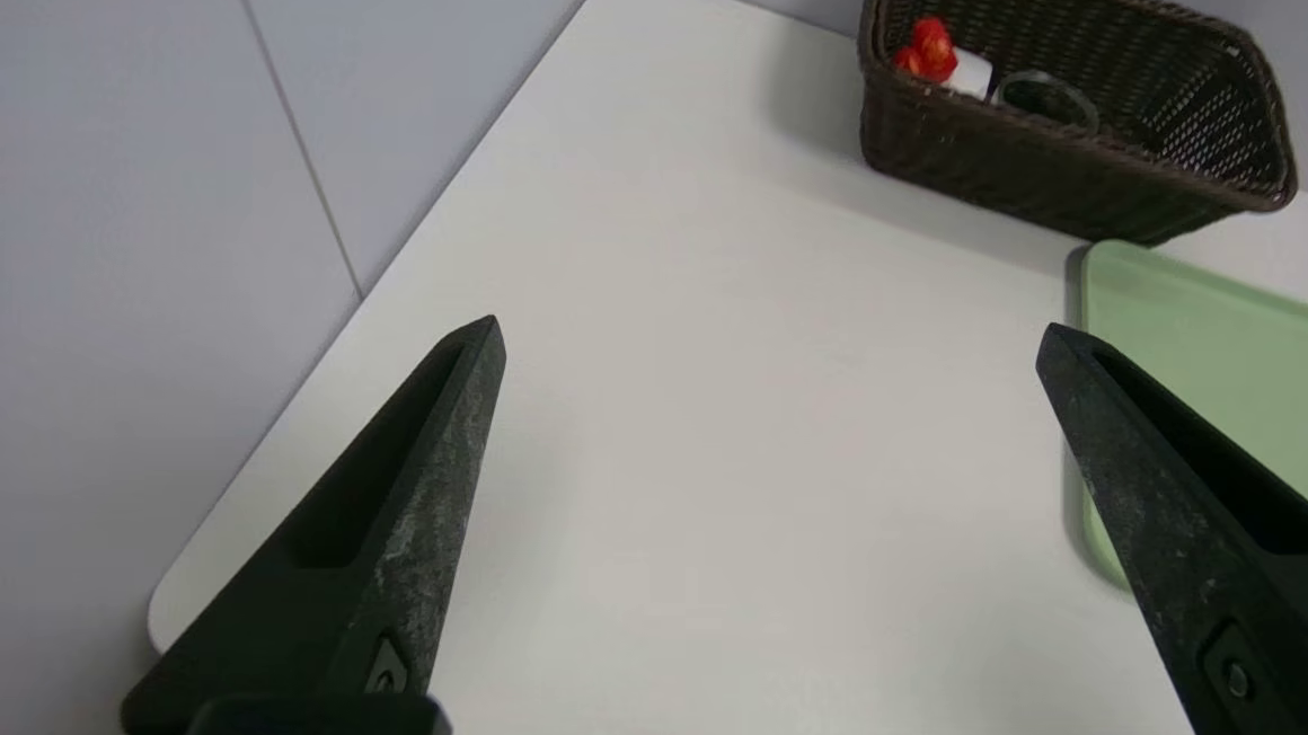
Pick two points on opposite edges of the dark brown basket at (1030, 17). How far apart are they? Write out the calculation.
Real size ≈ 29.3 cm
Edge pixels: (859, 33), (1295, 173)
Apparent size = √((1295 − 859)² + (173 − 33)²) = 458 px
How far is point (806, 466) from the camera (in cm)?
40.0
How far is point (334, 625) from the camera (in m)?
0.068
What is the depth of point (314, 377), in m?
0.380
